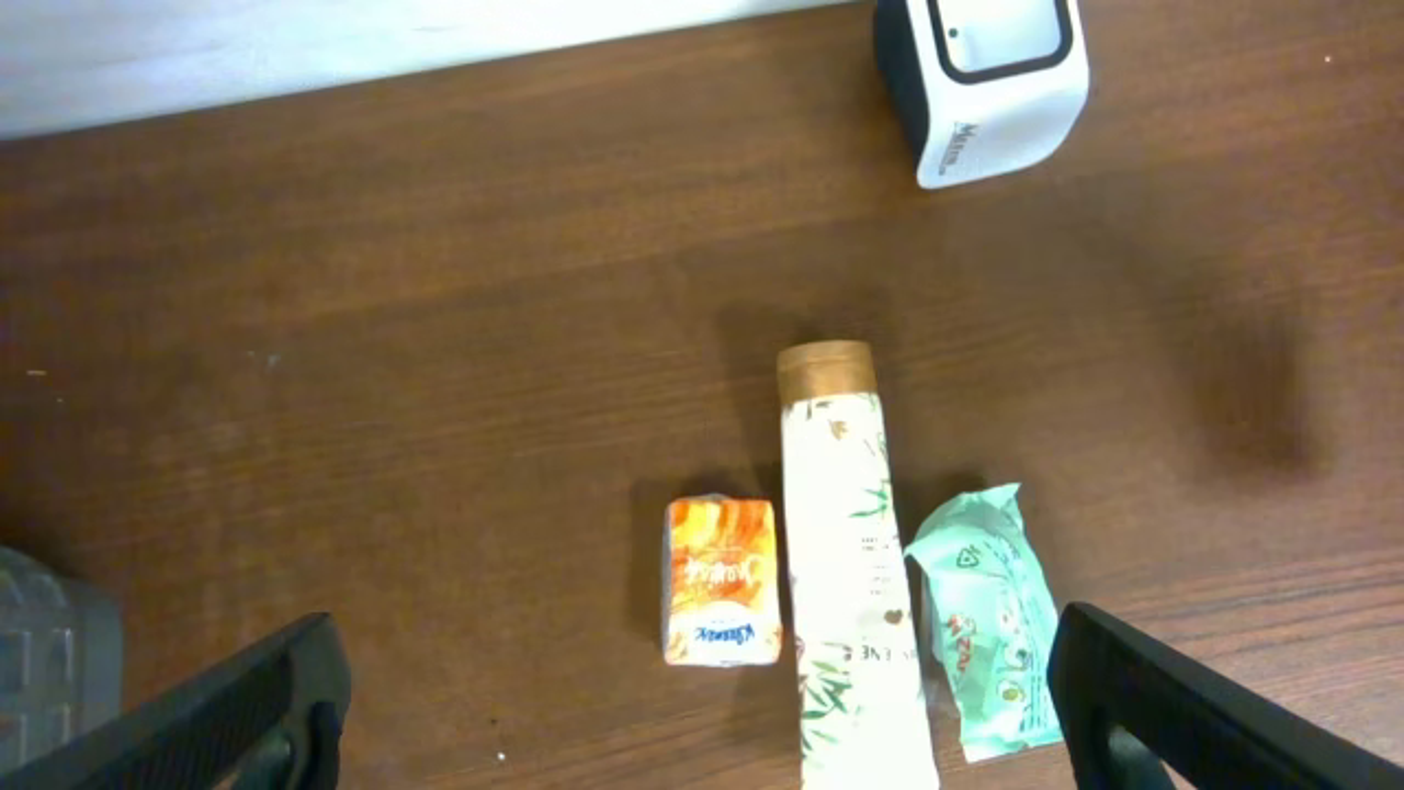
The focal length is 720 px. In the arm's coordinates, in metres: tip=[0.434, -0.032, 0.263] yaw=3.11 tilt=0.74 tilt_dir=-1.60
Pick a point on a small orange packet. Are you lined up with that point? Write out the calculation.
Small orange packet: at (725, 628)
Where the gripper would land if lowered vertically: (702, 620)
Gap right in the image ≈ 0.011 m
Gap up in the image ≈ -0.004 m
Image right, in the arm's axes = (cos(yaw), sin(yaw)) = (cos(3.11), sin(3.11)) = (-1.000, 0.032)
Image up, in the arm's axes = (-sin(yaw), cos(yaw)) = (-0.032, -1.000)
Move = gap right × image right + gap up × image up = 0.011 × (-1.000, 0.032) + (-0.004) × (-0.032, -1.000) = (-0.011, 0.004) m
Goal = tip + move = (0.434, -0.032) + (-0.011, 0.004) = (0.423, -0.028) m
Length of the move = √((-0.011)² + 0.004²) = 0.012 m
Lined up (within 0.02 m)? 0.012 < 0.02, so yes
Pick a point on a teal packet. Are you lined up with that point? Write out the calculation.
Teal packet: at (988, 622)
Where the gripper would land if lowered vertically: (702, 620)
Gap right in the image ≈ 0.127 m
Gap up in the image ≈ 0.000 m
Image right, in the arm's axes = (cos(yaw), sin(yaw)) = (cos(3.11), sin(3.11)) = (-1.000, 0.032)
Image up, in the arm's axes = (-sin(yaw), cos(yaw)) = (-0.032, -1.000)
Move = gap right × image right + gap up × image up = 0.127 × (-1.000, 0.032) + 0.000 × (-0.032, -1.000) = (-0.127, 0.004) m
Goal = tip + move = (0.434, -0.032) + (-0.127, 0.004) = (0.307, -0.028) m
Length of the move = √((-0.127)² + 0.004²) = 0.127 m
Lined up (within 0.02 m)? 0.127 ≥ 0.02, so no
